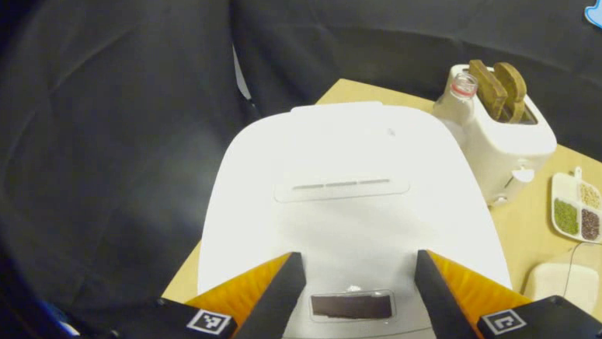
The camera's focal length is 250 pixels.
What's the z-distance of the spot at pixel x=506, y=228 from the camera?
About 31.8 cm.
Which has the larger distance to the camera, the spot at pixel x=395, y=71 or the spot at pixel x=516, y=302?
The spot at pixel x=395, y=71.
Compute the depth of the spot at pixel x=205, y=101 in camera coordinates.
About 72.4 cm.
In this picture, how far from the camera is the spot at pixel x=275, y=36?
About 63.2 cm.
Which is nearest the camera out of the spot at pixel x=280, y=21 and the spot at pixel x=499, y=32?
The spot at pixel x=499, y=32.
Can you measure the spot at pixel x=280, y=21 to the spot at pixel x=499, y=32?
About 57.4 cm.
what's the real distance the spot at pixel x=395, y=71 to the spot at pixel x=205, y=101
About 57.8 cm.
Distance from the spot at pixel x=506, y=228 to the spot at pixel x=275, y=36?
About 78.7 cm.
